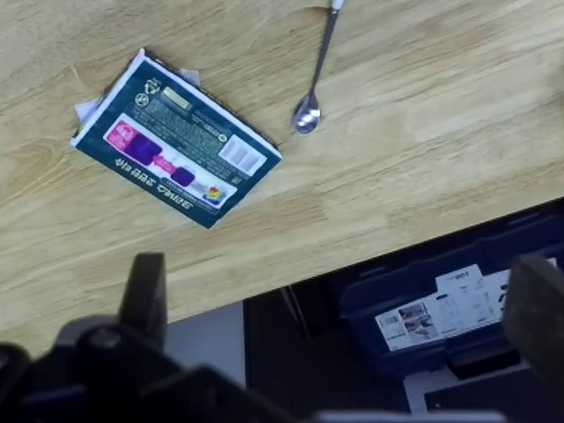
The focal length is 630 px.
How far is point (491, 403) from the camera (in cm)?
107.4
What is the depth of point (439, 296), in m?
1.02
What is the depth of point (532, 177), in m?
0.62
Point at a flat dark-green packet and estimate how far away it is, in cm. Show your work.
Position in the image: (176, 149)
Edges: (105, 96), (245, 195)
Apparent size = sqrt((245 - 105)^2 + (195 - 96)^2) = 171 px
Actual size ≈ 15.9 cm
Depth = focal length * actual size / apparent size = 630 * 15.9 / 171 = 58.6 cm
